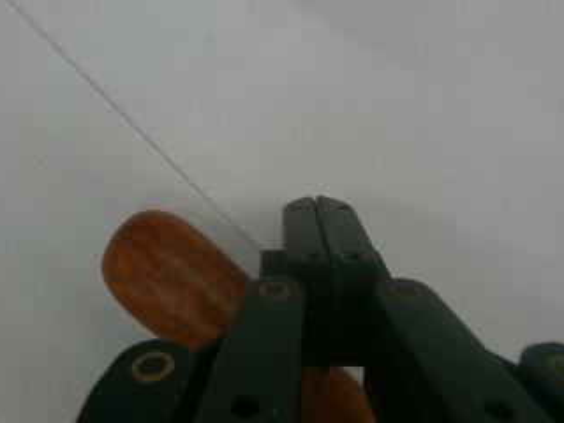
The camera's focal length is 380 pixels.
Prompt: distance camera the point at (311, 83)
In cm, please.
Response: around 13.1 cm

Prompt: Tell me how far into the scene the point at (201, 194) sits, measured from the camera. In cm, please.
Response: around 12.7 cm

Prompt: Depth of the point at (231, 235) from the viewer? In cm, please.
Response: around 12.4 cm

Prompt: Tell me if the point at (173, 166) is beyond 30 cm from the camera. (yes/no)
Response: no

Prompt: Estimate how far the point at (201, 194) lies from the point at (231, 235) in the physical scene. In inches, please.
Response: around 0.7 in

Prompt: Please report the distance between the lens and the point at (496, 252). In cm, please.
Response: around 12.0 cm

